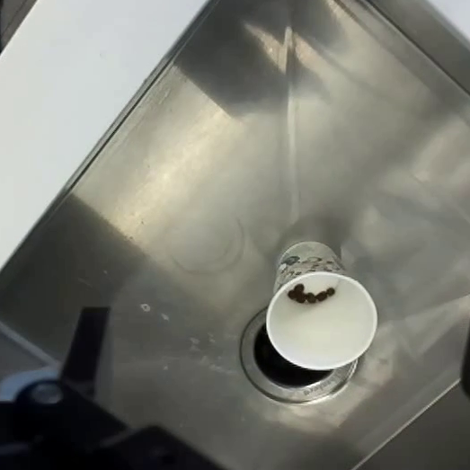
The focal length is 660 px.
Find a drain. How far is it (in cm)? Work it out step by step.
Pixel: (295, 385)
Endpoints: (241, 339), (335, 390)
Span in the image = sqrt((335 - 241)**2 + (390 - 339)**2) = 107 px
True span ~ 11.4 cm
Distance = focal length * true span / span in the image = 660 * 11.4 / 107 = 70.3 cm
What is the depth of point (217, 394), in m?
0.71
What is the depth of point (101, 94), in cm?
44.1
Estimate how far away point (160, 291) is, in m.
0.67
